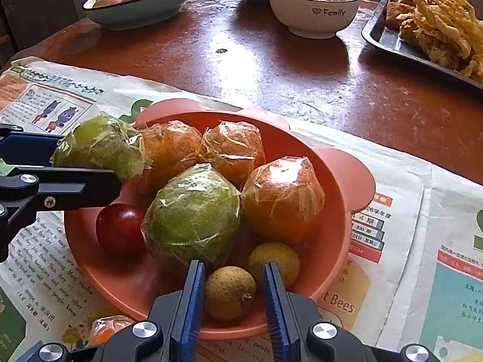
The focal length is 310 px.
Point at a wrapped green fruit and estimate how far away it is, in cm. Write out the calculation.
Position in the image: (192, 214)
Edge pixels: (154, 199), (239, 229)
Apparent size = sqrt((239 - 154)^2 + (229 - 199)^2) = 90 px
Real size ≈ 4.1 cm
Depth = focal length * real size / apparent size = 310 * 4.1 / 90 = 14.1 cm
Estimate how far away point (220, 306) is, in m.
0.12
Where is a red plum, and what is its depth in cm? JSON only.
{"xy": [119, 229], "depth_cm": 15.0}
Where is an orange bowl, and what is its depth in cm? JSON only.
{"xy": [343, 211], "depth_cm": 14.4}
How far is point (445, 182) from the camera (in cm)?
17.7
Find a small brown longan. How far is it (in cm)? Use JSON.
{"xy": [230, 292], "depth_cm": 12.4}
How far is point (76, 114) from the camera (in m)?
0.26
